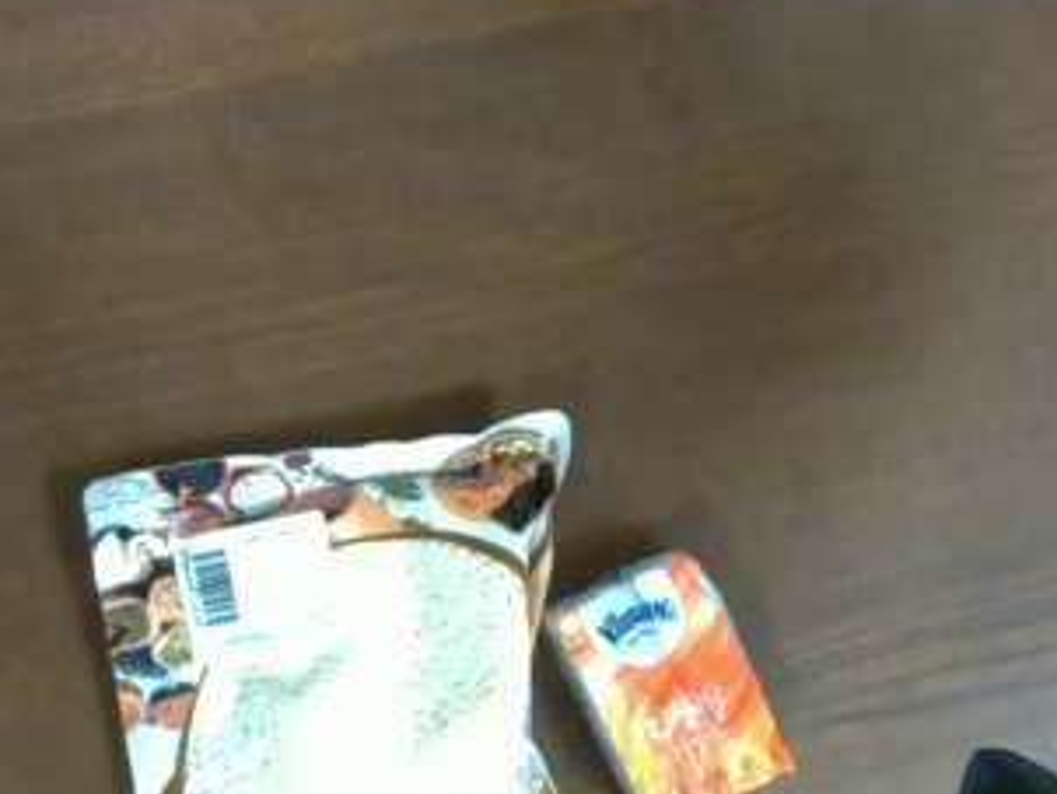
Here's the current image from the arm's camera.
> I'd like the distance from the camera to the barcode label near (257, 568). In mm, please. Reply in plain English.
The barcode label near (257, 568) lies at roughly 358 millimetres from the camera.
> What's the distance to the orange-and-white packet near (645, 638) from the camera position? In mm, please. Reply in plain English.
Measured from the camera, the orange-and-white packet near (645, 638) is 351 millimetres away.
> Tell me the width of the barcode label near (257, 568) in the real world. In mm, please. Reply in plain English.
The barcode label near (257, 568) has a width of 45 millimetres.
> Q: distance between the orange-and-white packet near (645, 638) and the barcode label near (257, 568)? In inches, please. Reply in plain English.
The orange-and-white packet near (645, 638) and the barcode label near (257, 568) are 4.8 inches apart.
